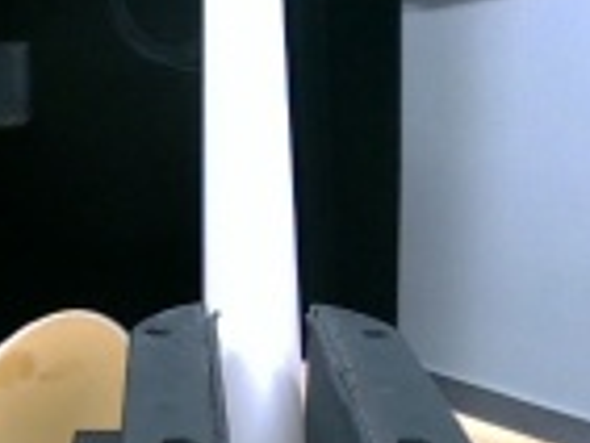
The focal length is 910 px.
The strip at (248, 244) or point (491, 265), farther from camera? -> point (491, 265)
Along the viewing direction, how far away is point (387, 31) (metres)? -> about 1.771 metres
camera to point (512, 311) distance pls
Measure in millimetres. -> about 1864 millimetres
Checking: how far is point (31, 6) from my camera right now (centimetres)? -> about 144.5 centimetres
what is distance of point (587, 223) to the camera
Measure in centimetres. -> about 171.7 centimetres
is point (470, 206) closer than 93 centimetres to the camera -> no
